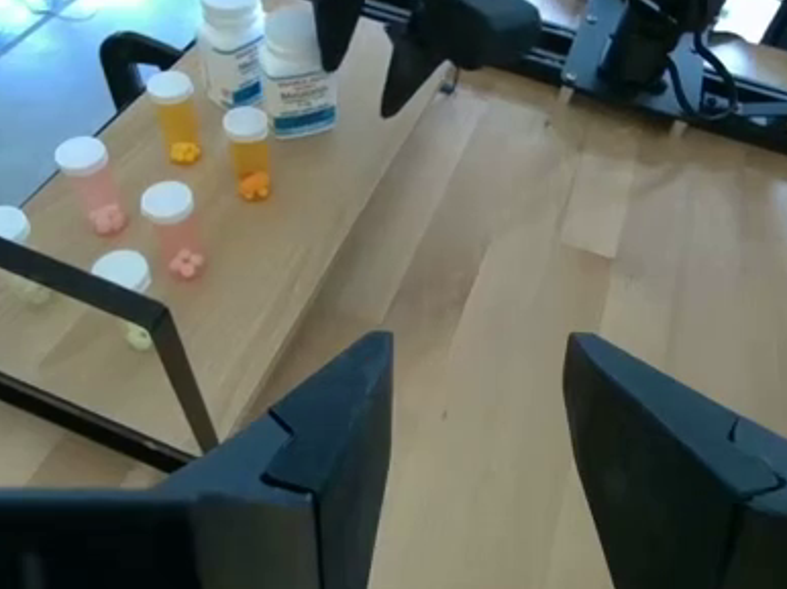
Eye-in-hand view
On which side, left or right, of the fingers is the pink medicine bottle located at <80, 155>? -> left
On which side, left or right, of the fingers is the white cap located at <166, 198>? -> left
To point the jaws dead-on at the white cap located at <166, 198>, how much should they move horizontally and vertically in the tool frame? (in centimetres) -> left by 14.7 and down by 3.6
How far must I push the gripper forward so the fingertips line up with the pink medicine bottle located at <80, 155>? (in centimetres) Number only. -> 26.9
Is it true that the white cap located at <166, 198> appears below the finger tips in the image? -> no
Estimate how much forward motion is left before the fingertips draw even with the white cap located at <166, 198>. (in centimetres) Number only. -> 24.7
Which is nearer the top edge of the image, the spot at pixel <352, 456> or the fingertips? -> the fingertips
